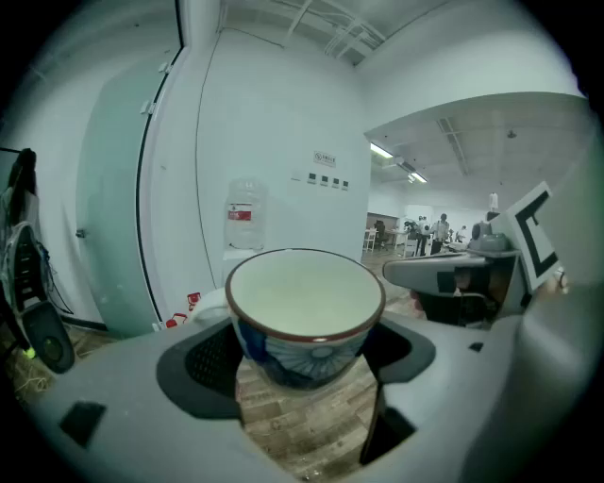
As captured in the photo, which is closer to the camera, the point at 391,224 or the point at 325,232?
the point at 325,232

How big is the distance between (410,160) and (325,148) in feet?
17.071

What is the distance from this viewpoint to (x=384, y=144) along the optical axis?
3.371m

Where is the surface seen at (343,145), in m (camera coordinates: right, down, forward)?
(0.430, -1.019, 1.318)

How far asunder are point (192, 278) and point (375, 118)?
2425mm

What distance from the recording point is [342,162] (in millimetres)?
1352

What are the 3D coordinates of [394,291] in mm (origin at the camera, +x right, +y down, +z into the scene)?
(1650, 891, 2211)

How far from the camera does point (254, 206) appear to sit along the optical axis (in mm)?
829

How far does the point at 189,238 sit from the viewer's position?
2.826 ft

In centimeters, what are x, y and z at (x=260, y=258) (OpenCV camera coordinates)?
(-3.1, 1.3, 10.2)

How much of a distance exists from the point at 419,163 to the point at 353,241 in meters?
5.905

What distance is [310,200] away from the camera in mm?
1272

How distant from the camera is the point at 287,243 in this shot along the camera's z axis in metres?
1.249

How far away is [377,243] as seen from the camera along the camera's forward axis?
16.791ft

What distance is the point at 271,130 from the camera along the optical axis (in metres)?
0.970

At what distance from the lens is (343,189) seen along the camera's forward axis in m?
1.429

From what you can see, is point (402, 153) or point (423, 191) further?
point (423, 191)

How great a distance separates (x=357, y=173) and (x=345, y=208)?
444mm

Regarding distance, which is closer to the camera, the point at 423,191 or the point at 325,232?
the point at 325,232

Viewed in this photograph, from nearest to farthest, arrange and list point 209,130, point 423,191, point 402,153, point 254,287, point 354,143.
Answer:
point 254,287, point 209,130, point 354,143, point 402,153, point 423,191

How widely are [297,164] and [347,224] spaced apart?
2.708 ft

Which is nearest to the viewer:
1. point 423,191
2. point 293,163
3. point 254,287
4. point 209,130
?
point 254,287

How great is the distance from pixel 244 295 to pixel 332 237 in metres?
1.450
